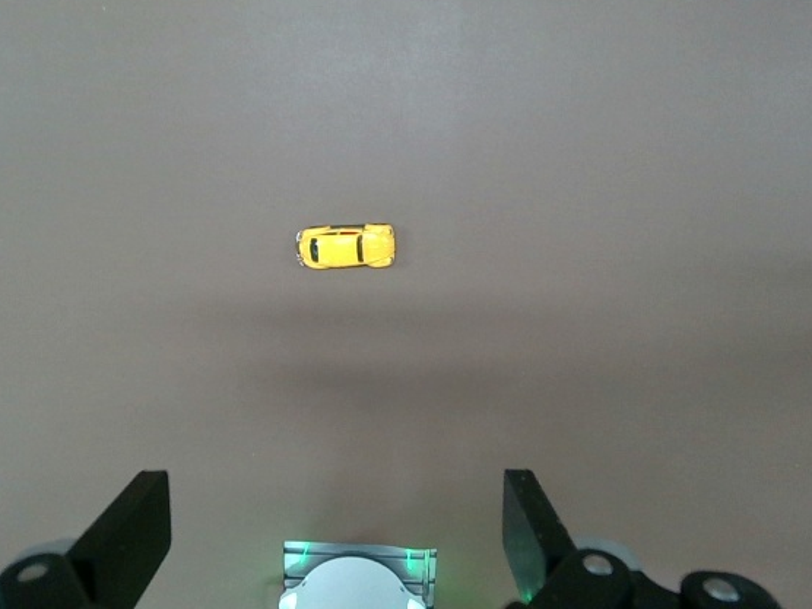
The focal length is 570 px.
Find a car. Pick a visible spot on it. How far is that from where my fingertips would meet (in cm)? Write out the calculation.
Where the fingertips would meet: pixel (338, 478), depth ≈ 16.4 cm
Car: pixel (332, 244), depth ≈ 61.1 cm
Forward = object depth - fingertip depth = 61.1 - 16.4 = 44.7 cm
Right of the fingertips ≈ -3.5 cm
Down from the fingertips ≈ -8.4 cm
Straight-line distance = sqrt(forward^2 + right^2 + down^2) = sqrt(44.7^2 + (-3.5)^2 + (-8.4)^2) = 45.6 cm
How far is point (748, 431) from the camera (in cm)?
67.2
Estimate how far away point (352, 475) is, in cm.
69.9
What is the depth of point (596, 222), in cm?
63.0
